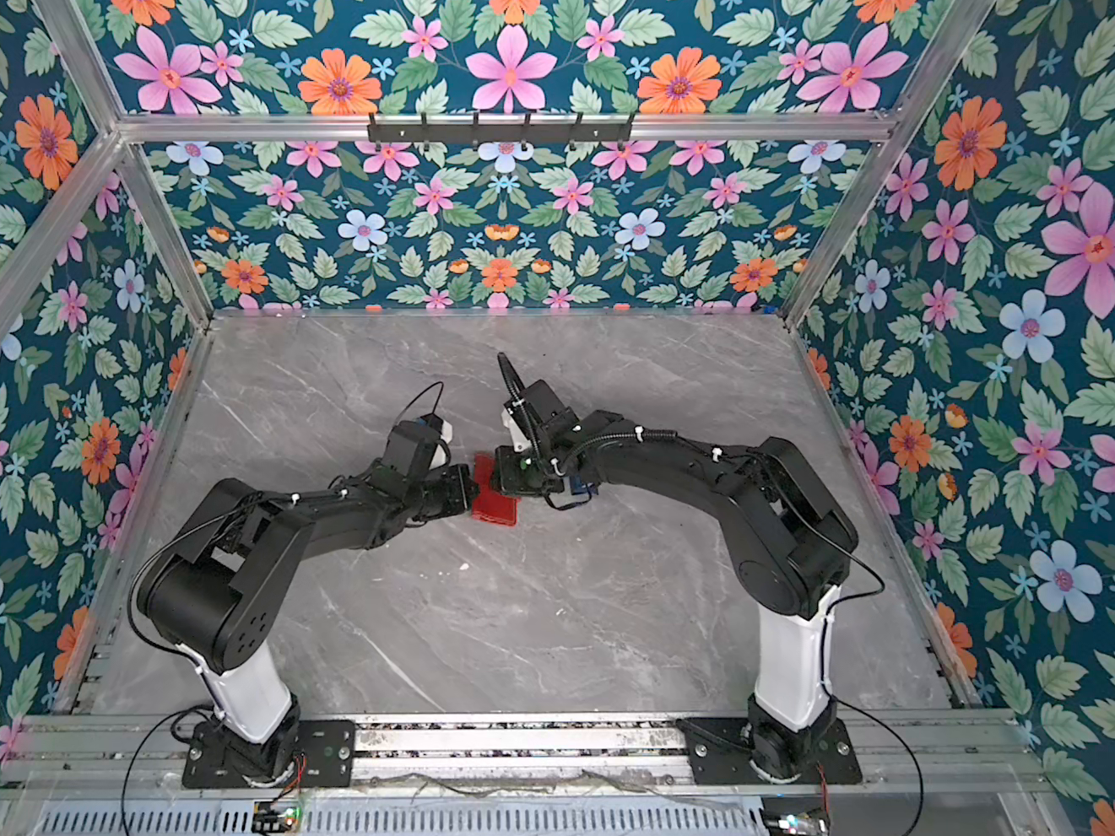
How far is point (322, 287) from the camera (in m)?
1.226
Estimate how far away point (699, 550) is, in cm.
92.1
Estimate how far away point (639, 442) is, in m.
0.652
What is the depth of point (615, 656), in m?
0.835
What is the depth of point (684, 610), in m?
0.871
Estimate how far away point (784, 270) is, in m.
1.193
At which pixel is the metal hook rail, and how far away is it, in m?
(424, 132), 0.941 m
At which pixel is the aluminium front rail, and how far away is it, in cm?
(969, 754), 76.8 cm
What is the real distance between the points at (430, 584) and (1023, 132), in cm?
95.9
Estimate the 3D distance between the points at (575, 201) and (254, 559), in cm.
82.3
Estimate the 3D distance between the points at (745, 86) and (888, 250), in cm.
36.0
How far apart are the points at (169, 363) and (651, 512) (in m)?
0.912
